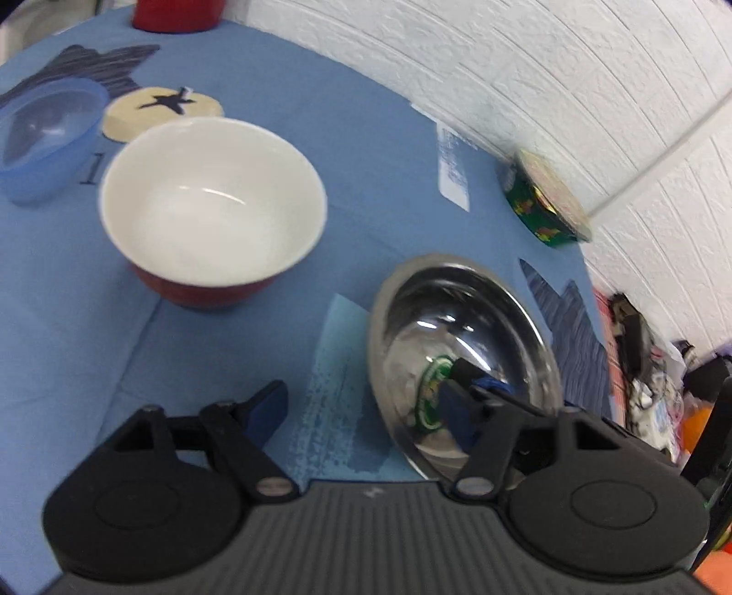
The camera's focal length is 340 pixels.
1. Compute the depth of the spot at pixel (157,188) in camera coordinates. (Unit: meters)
Approximately 0.145 m
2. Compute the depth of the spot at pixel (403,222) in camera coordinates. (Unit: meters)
Approximately 0.280 m
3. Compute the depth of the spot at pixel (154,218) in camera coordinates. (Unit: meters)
Approximately 0.148 m
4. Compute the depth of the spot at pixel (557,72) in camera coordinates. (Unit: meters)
Approximately 0.352 m
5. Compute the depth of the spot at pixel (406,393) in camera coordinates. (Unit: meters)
Approximately 0.192 m
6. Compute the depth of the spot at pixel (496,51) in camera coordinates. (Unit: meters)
Approximately 0.353 m
